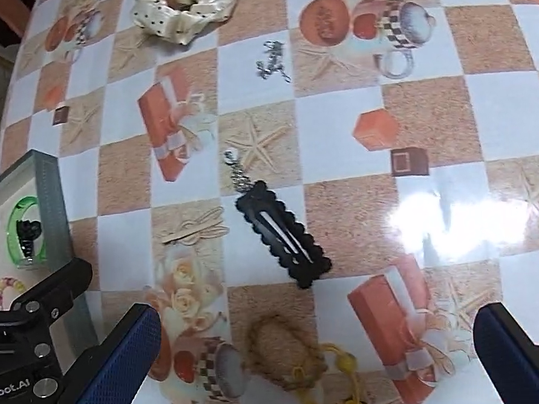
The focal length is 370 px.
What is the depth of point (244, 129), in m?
0.279
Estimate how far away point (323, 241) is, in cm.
25.4
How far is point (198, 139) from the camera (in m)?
0.286
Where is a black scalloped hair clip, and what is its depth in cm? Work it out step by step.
Location: (284, 235)
Endpoints: (253, 229), (284, 205)
Span in the image = sqrt((284 - 253)^2 + (229 - 205)^2) = 39 px
True span: about 2.8 cm
Depth = focal length * true span / span in the image = 370 * 2.8 / 39 = 26.6 cm
